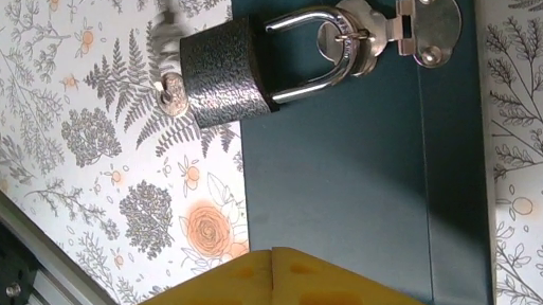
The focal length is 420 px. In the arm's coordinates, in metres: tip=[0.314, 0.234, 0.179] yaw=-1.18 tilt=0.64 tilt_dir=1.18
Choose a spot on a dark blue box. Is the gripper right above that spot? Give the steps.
Dark blue box: at (347, 175)
Spot straight below the gripper: (333, 220)
Offset right in the picture ≈ 0.005 m
Offset up in the picture ≈ 0.015 m
Picture right, in the arm's axes = (cos(yaw), sin(yaw)) = (cos(-1.18), sin(-1.18)) = (0.381, -0.925)
Picture up, in the arm's axes = (-sin(yaw), cos(yaw)) = (0.925, 0.381)
Move = offset right × picture right + offset up × picture up = 0.005 × (0.381, -0.925) + 0.015 × (0.925, 0.381) = (0.016, 0.001) m
New position = tip + move = (0.314, 0.234) + (0.016, 0.001) = (0.330, 0.235) m
Distance to move = √(0.016² + 0.001²) = 0.016 m
Lined up (within 0.02 m)? 0.016 < 0.02, so yes
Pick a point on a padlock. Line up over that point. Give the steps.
Padlock: at (225, 85)
Spot straight below the gripper: (333, 220)
Offset right in the picture ≈ -0.029 m
Offset up in the picture ≈ 0.043 m
Picture right, in the arm's axes = (cos(yaw), sin(yaw)) = (cos(-1.18), sin(-1.18)) = (0.381, -0.925)
Picture up, in the arm's axes = (-sin(yaw), cos(yaw)) = (0.925, 0.381)
Move = offset right × picture right + offset up × picture up = -0.029 × (0.381, -0.925) + 0.043 × (0.925, 0.381) = (0.029, 0.043) m
New position = tip + move = (0.314, 0.234) + (0.029, 0.043) = (0.343, 0.277) m
Distance to move = √(0.029² + 0.043²) = 0.052 m
Lined up before the move (within 0.02 m)? 0.052 ≥ 0.02, so no
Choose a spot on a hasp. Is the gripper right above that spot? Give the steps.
Hasp: at (421, 21)
Spot straight below the gripper: (333, 220)
Offset right in the picture ≈ 0.028 m
Offset up in the picture ≈ 0.059 m
Picture right, in the arm's axes = (cos(yaw), sin(yaw)) = (cos(-1.18), sin(-1.18)) = (0.381, -0.925)
Picture up, in the arm's axes = (-sin(yaw), cos(yaw)) = (0.925, 0.381)
Move = offset right × picture right + offset up × picture up = 0.028 × (0.381, -0.925) + 0.059 × (0.925, 0.381) = (0.065, -0.003) m
New position = tip + move = (0.314, 0.234) + (0.065, -0.003) = (0.379, 0.231) m
Distance to move = √(0.065² + (-0.003)²) = 0.065 m
Lined up (within 0.02 m)? 0.065 ≥ 0.02, so no
